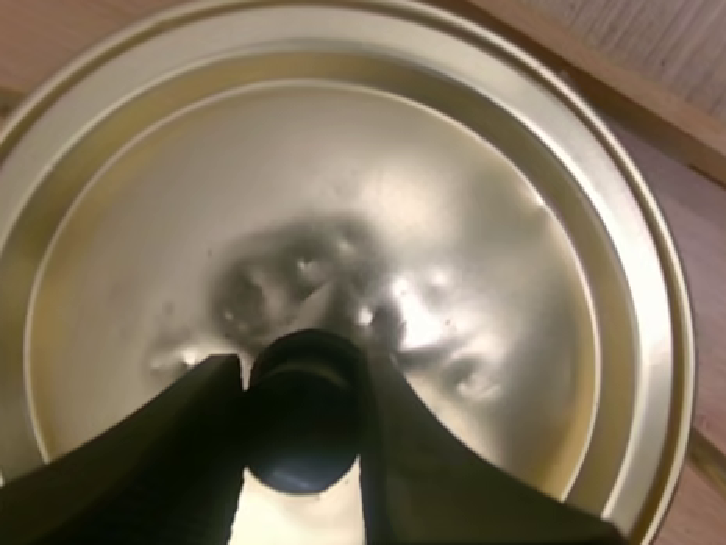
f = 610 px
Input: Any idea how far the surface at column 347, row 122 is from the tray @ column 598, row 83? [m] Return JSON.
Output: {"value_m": 0.086}
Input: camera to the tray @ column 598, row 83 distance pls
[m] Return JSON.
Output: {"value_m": 0.177}
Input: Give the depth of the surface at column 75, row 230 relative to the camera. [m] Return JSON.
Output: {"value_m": 0.143}
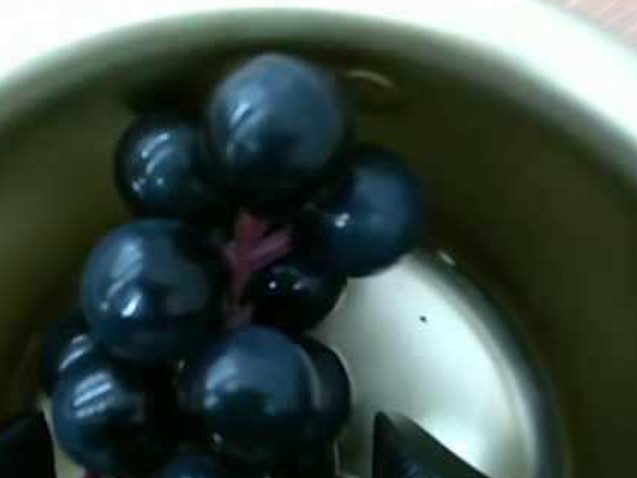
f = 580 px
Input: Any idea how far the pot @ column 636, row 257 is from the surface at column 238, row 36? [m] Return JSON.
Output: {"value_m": 0.066}
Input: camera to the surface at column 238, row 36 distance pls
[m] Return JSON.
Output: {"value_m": 0.081}
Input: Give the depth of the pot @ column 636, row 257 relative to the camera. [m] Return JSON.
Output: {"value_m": 0.088}
